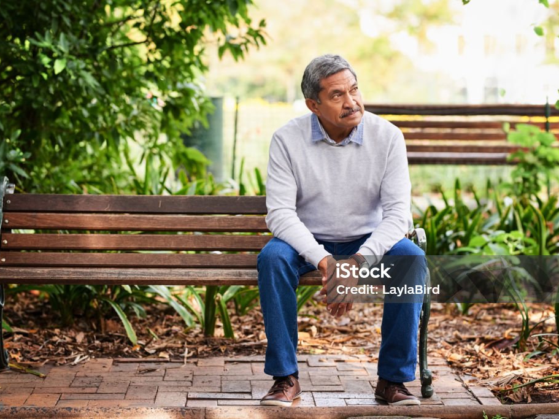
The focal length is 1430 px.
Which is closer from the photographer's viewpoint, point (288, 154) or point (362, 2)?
point (288, 154)

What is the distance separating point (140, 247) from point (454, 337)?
2160mm

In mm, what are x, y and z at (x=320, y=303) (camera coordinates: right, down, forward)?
(278, 636, 9675)

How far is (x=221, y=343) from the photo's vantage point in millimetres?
8036

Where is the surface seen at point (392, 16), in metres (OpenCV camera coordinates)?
(4.22, -7.23, 53.45)

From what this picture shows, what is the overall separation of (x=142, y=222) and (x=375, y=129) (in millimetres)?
1478

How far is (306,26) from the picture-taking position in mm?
58420

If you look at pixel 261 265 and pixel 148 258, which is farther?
pixel 148 258

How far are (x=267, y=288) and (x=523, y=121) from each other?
1032 cm

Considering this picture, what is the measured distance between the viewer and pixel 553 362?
7.26m

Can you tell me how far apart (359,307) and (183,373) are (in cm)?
282

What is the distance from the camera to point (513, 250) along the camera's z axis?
10.1 m

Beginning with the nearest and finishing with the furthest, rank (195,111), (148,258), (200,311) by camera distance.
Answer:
(148,258)
(200,311)
(195,111)

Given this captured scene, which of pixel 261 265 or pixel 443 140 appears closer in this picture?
pixel 261 265

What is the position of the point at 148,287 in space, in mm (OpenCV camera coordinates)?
(-780, 463, 8477)

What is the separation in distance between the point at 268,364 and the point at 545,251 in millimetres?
4107

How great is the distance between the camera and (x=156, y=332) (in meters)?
8.45

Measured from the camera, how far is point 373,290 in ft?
23.1

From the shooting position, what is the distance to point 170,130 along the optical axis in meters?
10.6

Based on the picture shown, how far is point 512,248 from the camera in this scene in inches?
375

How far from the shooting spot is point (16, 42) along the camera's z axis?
9.39 m

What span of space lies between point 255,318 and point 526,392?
9.51 ft

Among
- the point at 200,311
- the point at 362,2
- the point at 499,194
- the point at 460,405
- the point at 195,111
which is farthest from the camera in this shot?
the point at 362,2
